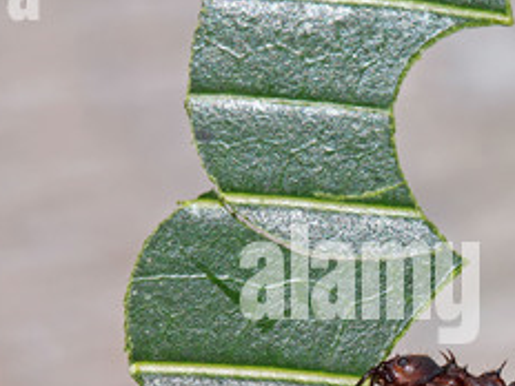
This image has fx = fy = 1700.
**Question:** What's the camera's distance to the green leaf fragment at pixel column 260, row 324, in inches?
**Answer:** 2.5 in

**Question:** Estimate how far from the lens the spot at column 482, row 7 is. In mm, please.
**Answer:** 65 mm

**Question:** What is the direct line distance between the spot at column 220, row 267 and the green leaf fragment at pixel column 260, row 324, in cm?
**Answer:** 0.3 cm

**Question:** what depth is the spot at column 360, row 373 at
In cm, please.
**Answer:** 6.6 cm

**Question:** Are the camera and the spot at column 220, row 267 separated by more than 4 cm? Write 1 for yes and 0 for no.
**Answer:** 1

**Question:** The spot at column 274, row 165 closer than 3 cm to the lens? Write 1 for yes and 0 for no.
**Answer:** 0

